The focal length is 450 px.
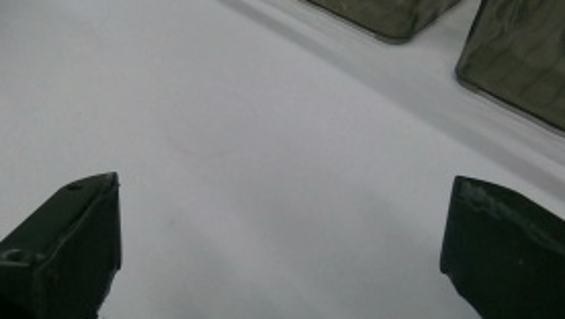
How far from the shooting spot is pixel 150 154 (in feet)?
0.584

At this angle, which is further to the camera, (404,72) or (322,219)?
(404,72)

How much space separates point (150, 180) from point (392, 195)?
9.1cm

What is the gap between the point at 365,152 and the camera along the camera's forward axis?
0.181 meters

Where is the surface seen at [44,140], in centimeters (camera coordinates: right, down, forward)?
(-10.2, -0.8, 18.2)

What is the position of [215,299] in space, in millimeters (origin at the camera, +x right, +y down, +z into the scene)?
(-21, 45, 139)

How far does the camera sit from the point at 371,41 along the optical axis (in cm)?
22.8

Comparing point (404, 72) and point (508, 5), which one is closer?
point (508, 5)

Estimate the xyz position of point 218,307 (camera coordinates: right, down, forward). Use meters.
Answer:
(-0.020, 0.047, 0.138)

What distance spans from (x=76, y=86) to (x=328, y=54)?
0.402ft

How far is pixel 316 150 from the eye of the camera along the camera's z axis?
7.14 inches

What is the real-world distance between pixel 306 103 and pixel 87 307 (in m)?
0.142

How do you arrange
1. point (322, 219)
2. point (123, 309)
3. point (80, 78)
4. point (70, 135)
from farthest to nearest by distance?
1. point (80, 78)
2. point (70, 135)
3. point (322, 219)
4. point (123, 309)

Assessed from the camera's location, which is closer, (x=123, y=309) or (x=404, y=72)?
(x=123, y=309)

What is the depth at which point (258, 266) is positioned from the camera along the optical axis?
147 millimetres

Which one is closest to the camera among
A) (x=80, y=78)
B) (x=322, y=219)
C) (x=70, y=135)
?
(x=322, y=219)

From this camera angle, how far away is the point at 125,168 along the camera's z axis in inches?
6.78

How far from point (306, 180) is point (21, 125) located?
0.418 feet

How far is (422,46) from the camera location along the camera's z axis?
22.7 centimetres

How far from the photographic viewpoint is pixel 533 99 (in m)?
0.189

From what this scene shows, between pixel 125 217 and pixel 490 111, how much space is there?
0.156 metres

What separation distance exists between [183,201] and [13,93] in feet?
0.360

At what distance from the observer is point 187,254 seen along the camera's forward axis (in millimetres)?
149
